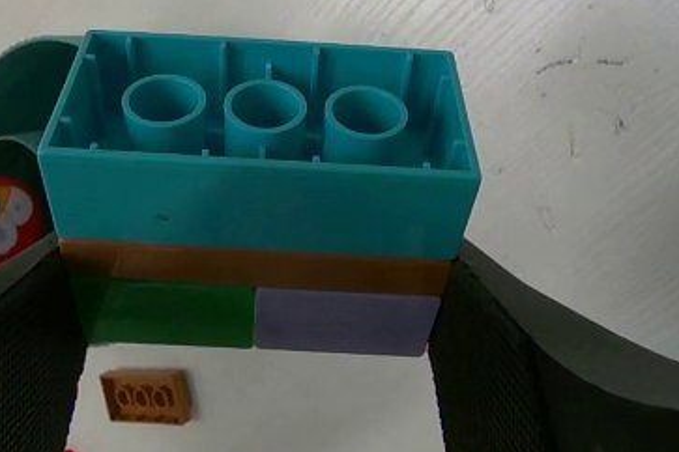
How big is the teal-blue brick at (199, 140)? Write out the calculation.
True size ~ 6.4 cm
Edges: (46, 132), (476, 157)
Apparent size = sqrt((476 - 46)**2 + (157 - 132)**2) = 431 px
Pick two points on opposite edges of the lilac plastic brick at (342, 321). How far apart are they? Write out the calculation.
True size ~ 3.1 cm
Edges: (255, 317), (430, 327)
Apparent size = sqrt((430 - 255)**2 + (327 - 317)**2) = 175 px
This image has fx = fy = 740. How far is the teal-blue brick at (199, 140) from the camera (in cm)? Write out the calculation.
Distance from the camera = focal length * true size / apparent size = 740 * 6.4 / 431 = 11.0 cm
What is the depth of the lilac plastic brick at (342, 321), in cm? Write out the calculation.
Distance from the camera = focal length * true size / apparent size = 740 * 3.1 / 175 = 13.1 cm
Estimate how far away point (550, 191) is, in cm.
32.0
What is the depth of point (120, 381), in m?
0.47
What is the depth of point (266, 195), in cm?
11.1
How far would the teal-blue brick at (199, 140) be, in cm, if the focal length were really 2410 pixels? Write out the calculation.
Distance from the camera = focal length * true size / apparent size = 2410 * 6.4 / 431 = 35.8 cm
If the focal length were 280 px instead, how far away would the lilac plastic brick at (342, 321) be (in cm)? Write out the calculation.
Distance from the camera = focal length * true size / apparent size = 280 * 3.1 / 175 = 5.0 cm
